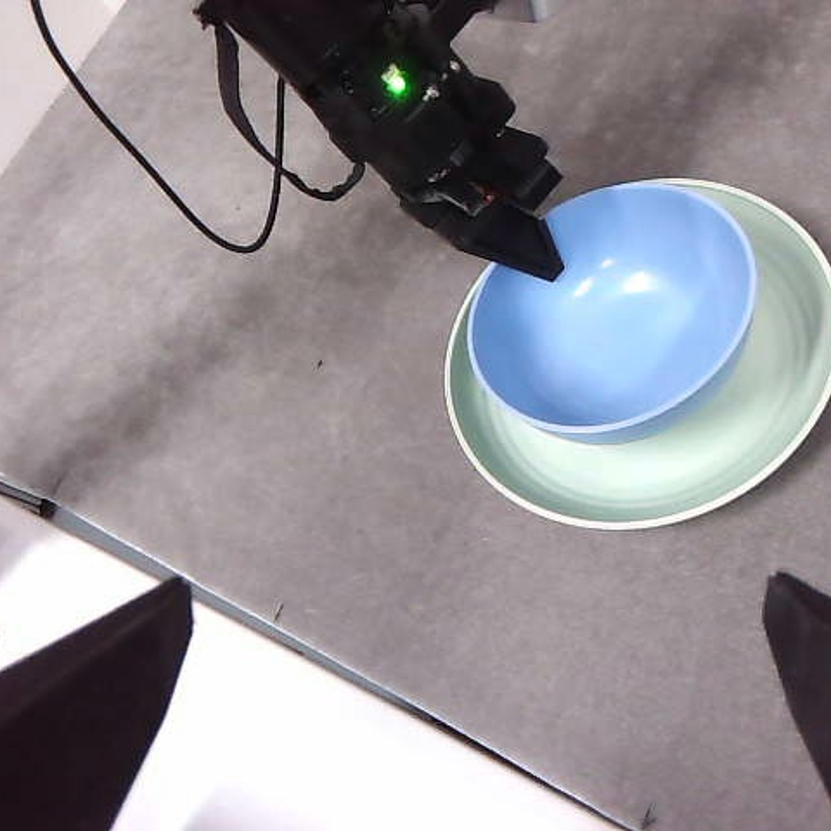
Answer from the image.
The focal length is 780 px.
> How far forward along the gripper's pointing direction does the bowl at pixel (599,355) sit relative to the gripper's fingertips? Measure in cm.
29.3 centimeters.
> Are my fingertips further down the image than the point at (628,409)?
Yes.
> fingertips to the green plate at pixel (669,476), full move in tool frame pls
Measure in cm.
Right by 9.2 centimeters, down by 9.3 centimeters and forward by 23.6 centimeters.
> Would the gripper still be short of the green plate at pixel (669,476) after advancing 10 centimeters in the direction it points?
Yes.
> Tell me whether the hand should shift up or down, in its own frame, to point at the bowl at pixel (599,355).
Down.
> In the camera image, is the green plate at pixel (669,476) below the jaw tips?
No.
